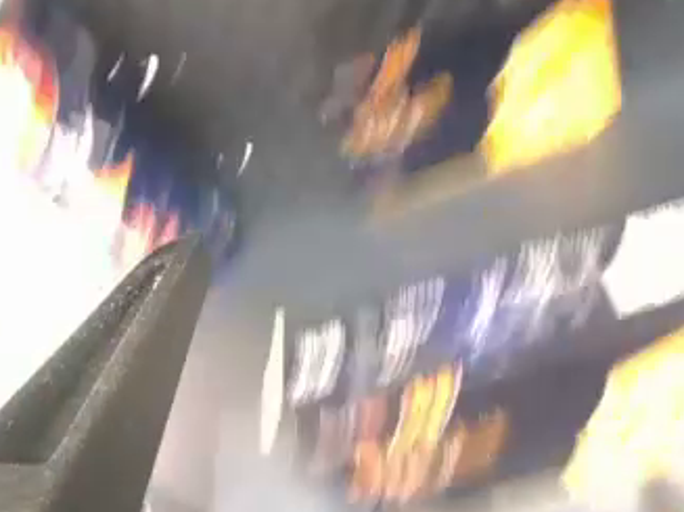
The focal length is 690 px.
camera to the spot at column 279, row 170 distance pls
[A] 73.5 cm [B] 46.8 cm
B
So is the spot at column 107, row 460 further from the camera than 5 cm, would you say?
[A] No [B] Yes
B
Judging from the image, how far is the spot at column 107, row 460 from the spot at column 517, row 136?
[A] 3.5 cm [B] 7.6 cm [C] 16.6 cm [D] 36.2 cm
D
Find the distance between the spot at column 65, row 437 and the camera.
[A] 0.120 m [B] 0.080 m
B
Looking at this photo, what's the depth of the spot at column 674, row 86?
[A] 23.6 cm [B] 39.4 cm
B
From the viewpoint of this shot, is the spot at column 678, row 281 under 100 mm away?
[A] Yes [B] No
B
